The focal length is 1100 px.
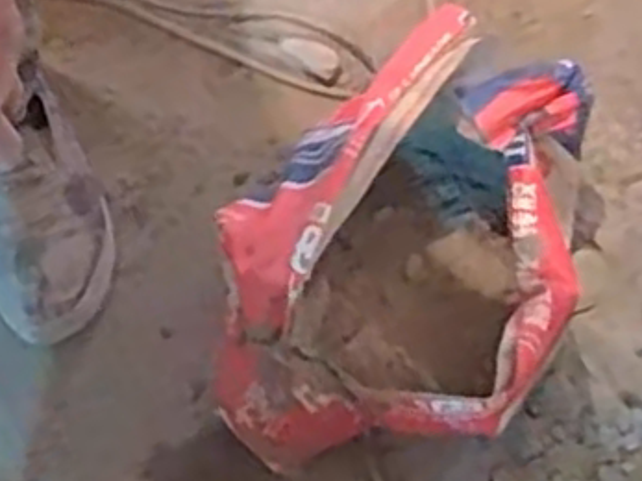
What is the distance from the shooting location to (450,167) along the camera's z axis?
35.98 inches

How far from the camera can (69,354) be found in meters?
0.88

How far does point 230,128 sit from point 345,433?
29.4cm

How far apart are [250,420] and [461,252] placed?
0.692 ft

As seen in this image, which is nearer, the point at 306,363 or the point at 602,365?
the point at 306,363

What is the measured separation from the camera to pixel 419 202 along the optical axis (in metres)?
0.85

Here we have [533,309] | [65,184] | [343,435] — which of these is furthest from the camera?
[65,184]

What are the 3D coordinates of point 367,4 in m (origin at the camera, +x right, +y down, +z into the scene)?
(0.043, -0.221, 1.027)

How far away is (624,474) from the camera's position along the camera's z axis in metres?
0.85

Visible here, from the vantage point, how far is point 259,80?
994mm

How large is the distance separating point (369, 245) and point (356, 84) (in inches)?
8.80

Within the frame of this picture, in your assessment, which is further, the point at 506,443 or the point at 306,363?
the point at 506,443

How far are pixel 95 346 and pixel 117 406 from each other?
0.05 meters

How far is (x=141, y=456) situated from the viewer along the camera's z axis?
2.848ft

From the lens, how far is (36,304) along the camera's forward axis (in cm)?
86.8

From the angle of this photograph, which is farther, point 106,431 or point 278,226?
point 106,431

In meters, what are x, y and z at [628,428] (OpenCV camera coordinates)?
(0.239, 0.146, 0.861)

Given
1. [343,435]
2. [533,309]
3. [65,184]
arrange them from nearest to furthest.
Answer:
[533,309] → [343,435] → [65,184]

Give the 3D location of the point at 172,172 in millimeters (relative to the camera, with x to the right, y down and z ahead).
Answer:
(-129, -59, 954)

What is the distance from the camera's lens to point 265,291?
0.69m

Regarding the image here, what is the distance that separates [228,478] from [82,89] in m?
0.37

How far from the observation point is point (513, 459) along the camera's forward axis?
2.802ft

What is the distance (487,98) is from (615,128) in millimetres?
259
